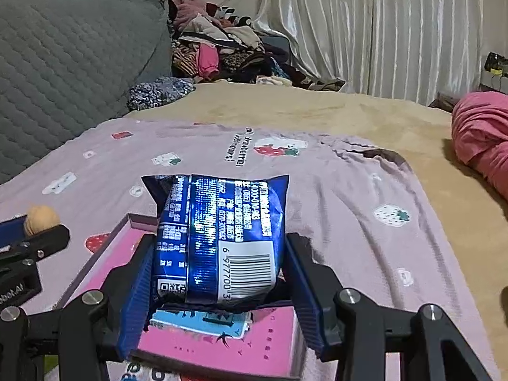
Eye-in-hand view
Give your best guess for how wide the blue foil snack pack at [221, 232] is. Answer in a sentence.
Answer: The span of the blue foil snack pack at [221, 232] from edge to edge is 4.8 centimeters.
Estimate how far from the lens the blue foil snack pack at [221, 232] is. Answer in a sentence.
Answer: Looking through the camera, the blue foil snack pack at [221, 232] is about 11.0 centimeters away.
